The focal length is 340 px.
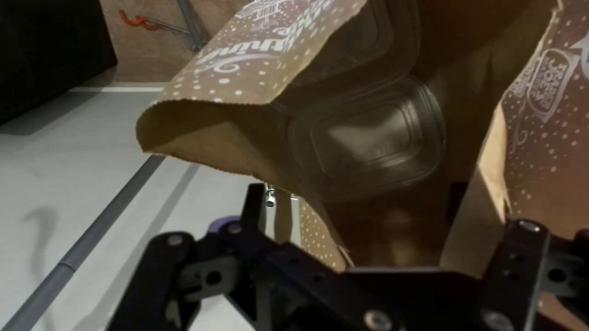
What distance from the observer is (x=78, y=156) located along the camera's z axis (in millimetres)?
1097

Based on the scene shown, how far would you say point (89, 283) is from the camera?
65.8 centimetres

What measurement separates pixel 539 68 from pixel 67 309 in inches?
30.73

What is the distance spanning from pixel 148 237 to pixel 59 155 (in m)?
0.60

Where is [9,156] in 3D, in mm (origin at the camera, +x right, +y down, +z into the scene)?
(-943, -34, 1111)

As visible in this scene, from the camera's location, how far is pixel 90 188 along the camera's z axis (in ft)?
3.07

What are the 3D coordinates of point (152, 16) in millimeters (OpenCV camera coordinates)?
(-632, -659, 1485)

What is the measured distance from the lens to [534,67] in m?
0.30

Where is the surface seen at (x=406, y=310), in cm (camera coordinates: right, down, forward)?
(2.7, 3.6, 8.3)

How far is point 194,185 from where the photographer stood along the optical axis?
0.93 meters

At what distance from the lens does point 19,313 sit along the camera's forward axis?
1.444 ft

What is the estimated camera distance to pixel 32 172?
1022 millimetres

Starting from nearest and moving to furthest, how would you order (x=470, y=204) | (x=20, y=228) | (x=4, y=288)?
1. (x=470, y=204)
2. (x=4, y=288)
3. (x=20, y=228)

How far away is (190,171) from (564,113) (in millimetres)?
890

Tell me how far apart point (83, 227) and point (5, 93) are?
61.8 centimetres

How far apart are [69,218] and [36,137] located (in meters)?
0.60

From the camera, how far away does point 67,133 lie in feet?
4.11

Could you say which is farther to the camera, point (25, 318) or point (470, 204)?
point (25, 318)

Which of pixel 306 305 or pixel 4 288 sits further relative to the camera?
pixel 4 288

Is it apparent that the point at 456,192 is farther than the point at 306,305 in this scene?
Yes

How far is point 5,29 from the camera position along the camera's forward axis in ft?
3.47

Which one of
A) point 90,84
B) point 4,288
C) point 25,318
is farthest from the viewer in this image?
point 90,84

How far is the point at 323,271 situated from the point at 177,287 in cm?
4.0
